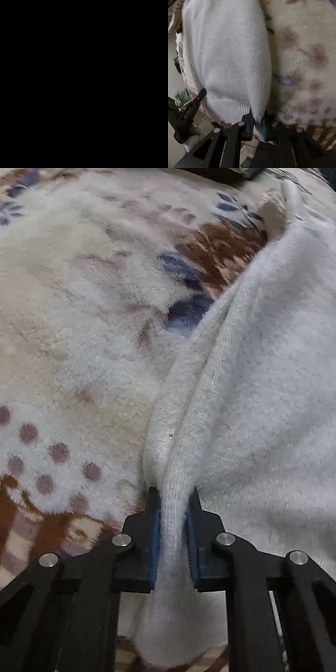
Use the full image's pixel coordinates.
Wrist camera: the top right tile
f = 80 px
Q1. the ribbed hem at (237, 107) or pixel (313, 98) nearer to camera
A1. pixel (313, 98)

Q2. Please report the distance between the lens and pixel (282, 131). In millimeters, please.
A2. about 64 mm

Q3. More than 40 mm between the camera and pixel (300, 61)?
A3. yes

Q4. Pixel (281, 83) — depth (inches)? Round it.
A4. about 4 in

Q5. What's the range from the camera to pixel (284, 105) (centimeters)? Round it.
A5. about 11 cm

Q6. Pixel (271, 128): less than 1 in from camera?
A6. no

